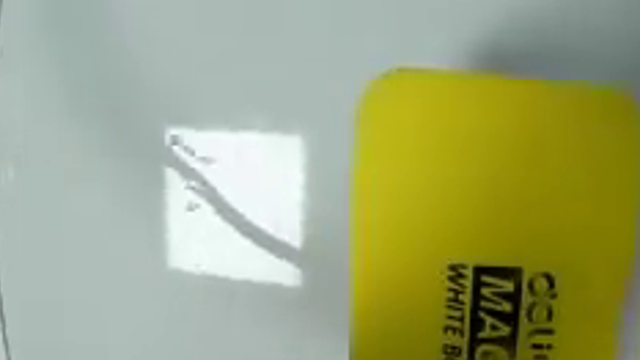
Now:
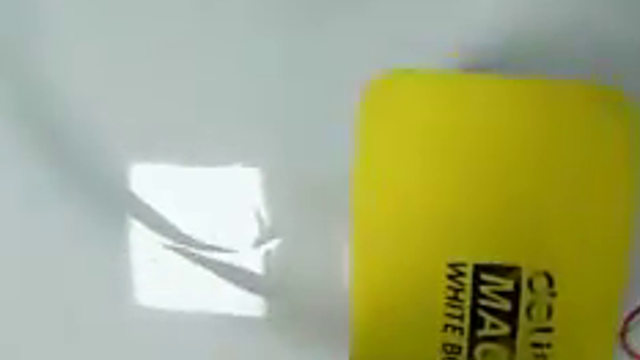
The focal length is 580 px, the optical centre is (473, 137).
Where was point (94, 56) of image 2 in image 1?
[443, 21]
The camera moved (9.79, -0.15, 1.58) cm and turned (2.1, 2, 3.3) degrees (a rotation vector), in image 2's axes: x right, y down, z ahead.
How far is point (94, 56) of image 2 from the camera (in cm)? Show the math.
Same point in image 1: (443, 21)
Lens distortion: too large to triangulate
Estimated depth ≈ 14.6 cm
